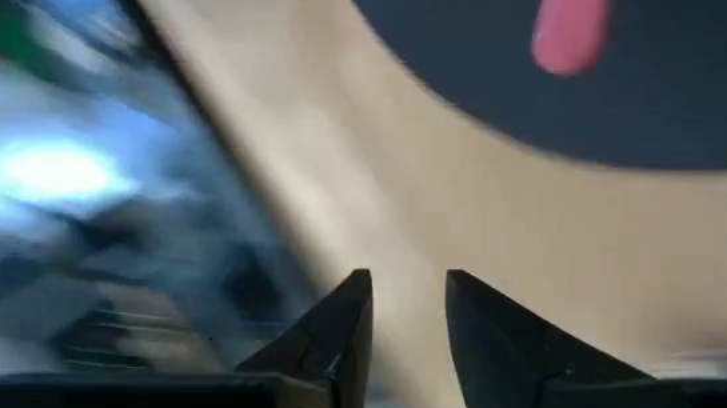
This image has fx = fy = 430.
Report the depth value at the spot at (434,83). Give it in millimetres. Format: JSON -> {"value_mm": 274}
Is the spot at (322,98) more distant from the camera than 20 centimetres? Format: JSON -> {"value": true}
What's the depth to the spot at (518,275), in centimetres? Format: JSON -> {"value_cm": 29.5}
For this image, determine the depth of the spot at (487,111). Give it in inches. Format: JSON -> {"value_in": 10.1}
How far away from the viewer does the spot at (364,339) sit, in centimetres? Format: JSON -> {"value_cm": 8.9}
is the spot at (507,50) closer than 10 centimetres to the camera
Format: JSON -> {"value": false}
